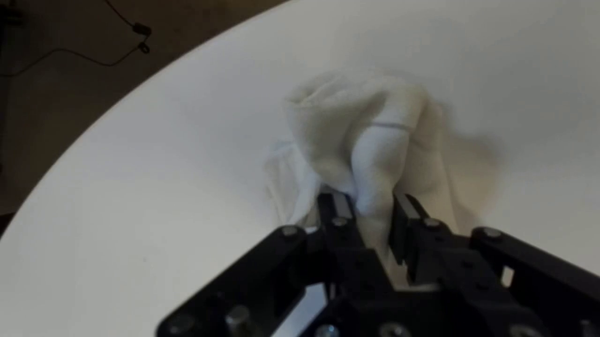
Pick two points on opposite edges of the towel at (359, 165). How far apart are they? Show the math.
Physical span: about 9.0 cm
Endpoints: (266, 177), (440, 155)
Span in pixels = sqrt((440 - 266)^2 + (177 - 155)^2) = 175 px
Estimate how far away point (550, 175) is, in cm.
16.8
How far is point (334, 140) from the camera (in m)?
0.157
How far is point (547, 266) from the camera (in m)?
0.106
